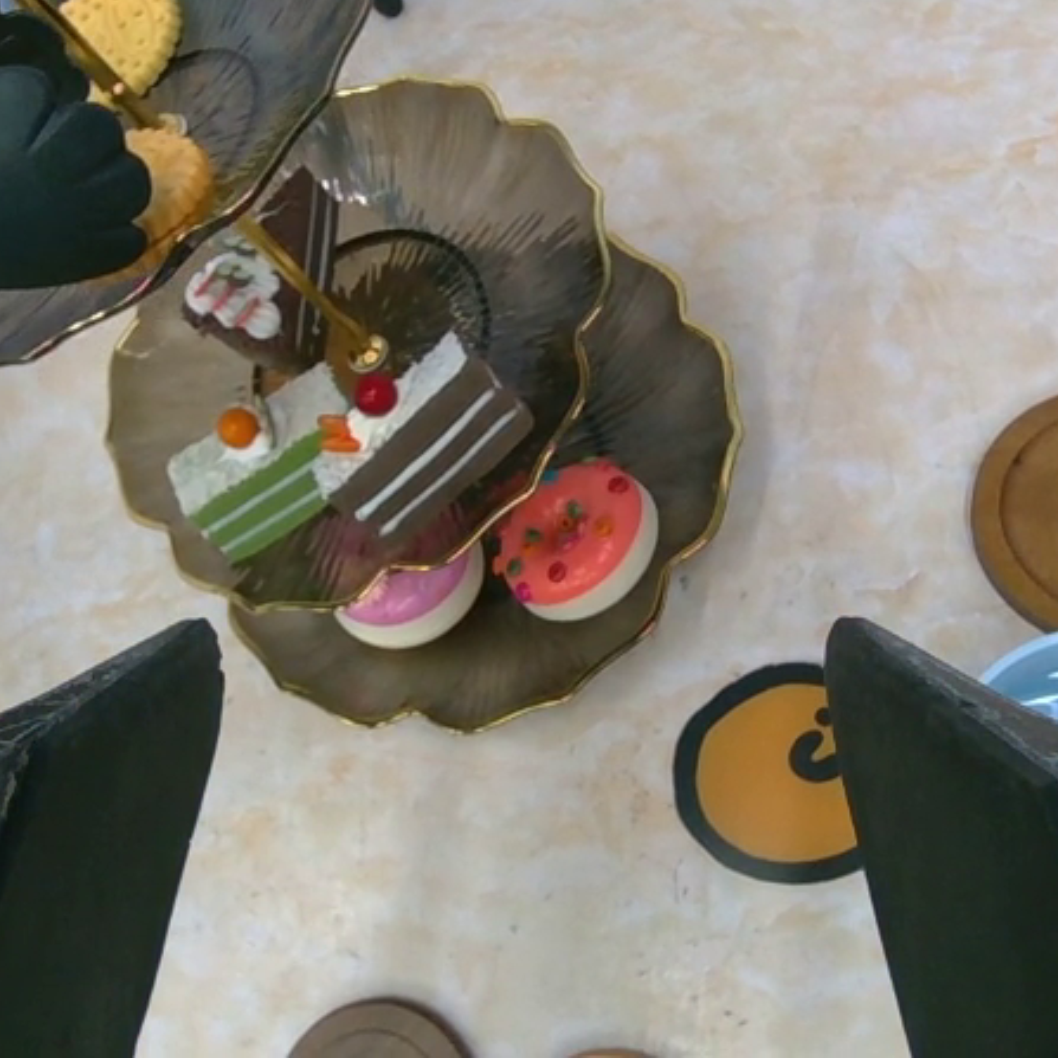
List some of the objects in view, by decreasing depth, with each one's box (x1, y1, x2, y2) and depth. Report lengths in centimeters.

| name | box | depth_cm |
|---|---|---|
| pink round cake | [334, 544, 485, 649] | 42.2 |
| pink round cake | [495, 459, 658, 622] | 40.3 |
| orange black round coaster | [672, 663, 862, 885] | 39.0 |
| layered cake slice | [182, 168, 338, 376] | 35.9 |
| layered cake slice | [168, 367, 346, 563] | 33.3 |
| layered cake slice | [315, 334, 533, 542] | 31.4 |

